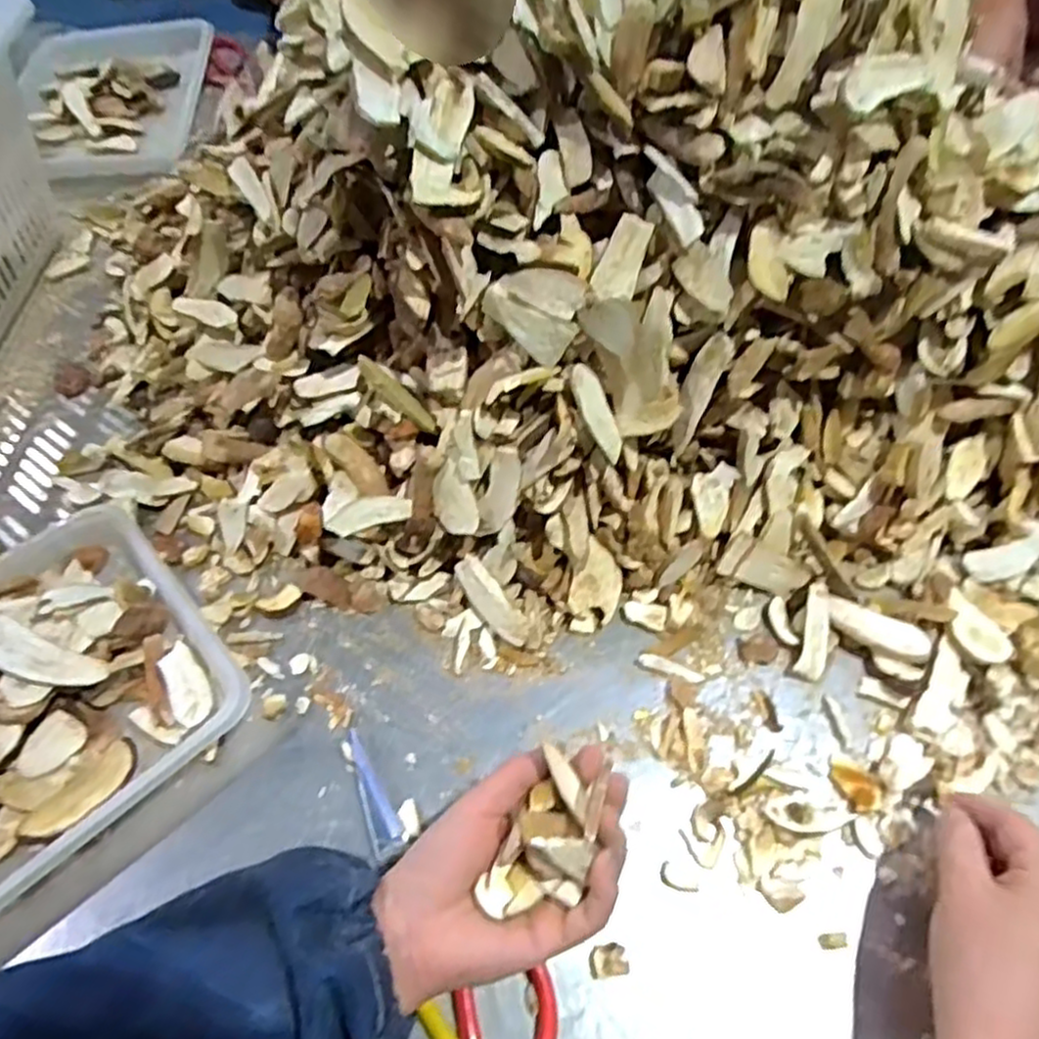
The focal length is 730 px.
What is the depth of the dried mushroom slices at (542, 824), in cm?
34.6
